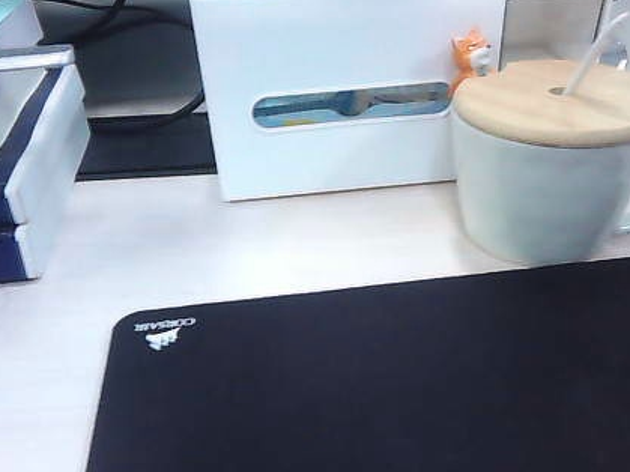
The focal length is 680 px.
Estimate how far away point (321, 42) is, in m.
0.376
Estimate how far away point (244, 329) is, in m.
0.325
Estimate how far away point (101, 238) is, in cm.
41.1
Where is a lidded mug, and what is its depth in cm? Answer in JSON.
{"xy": [560, 163], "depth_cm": 30.9}
